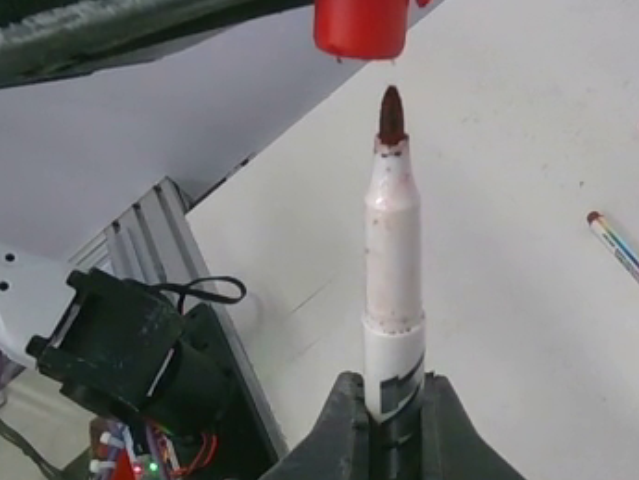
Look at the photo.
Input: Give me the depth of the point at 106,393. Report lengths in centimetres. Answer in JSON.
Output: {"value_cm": 45.5}
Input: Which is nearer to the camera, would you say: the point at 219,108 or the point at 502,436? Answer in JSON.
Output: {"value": "point at 502,436"}
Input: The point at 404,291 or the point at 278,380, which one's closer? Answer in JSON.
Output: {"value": "point at 404,291"}
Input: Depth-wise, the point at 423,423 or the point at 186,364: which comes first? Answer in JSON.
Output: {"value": "point at 423,423"}
